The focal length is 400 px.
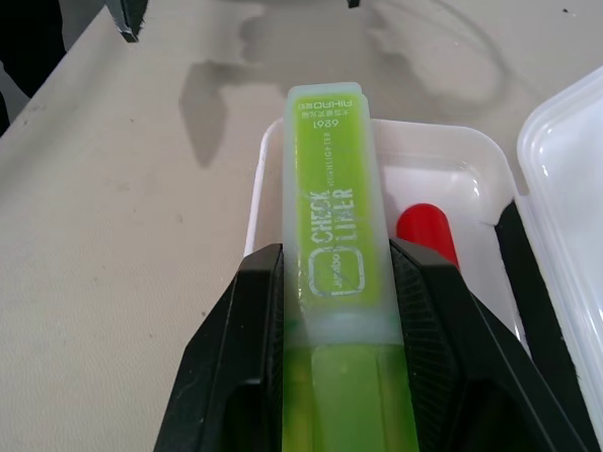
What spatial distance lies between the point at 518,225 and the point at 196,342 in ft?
0.422

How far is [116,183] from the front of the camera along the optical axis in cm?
15.4

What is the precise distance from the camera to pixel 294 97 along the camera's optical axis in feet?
0.395

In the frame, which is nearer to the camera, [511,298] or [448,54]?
[511,298]

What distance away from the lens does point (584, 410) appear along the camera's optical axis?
0.113 m

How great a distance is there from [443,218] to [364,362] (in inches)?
3.29

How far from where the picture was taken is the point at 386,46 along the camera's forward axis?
216mm

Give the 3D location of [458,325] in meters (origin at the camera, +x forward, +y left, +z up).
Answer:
(0.064, -0.025, -0.016)

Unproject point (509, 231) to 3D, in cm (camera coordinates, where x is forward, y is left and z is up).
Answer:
(14.9, -7.8, -0.2)

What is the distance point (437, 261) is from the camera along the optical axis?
79mm

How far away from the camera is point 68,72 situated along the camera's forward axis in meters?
0.189

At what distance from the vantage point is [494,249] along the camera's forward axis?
15.1 cm

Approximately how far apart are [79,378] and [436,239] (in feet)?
0.401

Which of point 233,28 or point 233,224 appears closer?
point 233,224

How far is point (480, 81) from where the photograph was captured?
0.655 ft

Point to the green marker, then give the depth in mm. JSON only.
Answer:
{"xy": [334, 229], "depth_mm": 93}

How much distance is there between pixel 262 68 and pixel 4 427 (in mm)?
172
